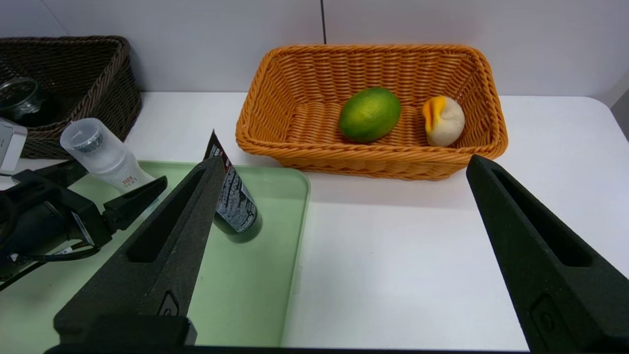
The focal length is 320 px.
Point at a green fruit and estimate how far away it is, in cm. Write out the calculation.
Pixel: (372, 109)
Edges: (340, 129), (398, 100)
Span in pixels = √((398 − 340)² + (129 − 100)²) = 65 px
Real span ≈ 8.2 cm
Depth = focal length × real span ÷ span in pixels = 320 × 8.2 ÷ 65 = 40.4 cm
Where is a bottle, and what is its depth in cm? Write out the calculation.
Pixel: (90, 143)
Edges: (90, 173), (121, 141)
Span in pixels = √((121 − 90)² + (173 − 141)²) = 45 px
Real span ≈ 4.2 cm
Depth = focal length × real span ÷ span in pixels = 320 × 4.2 ÷ 45 = 29.9 cm
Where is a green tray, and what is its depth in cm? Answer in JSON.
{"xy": [237, 312], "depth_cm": 33.4}
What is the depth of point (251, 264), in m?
0.36
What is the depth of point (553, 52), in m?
0.42
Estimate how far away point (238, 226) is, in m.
0.34
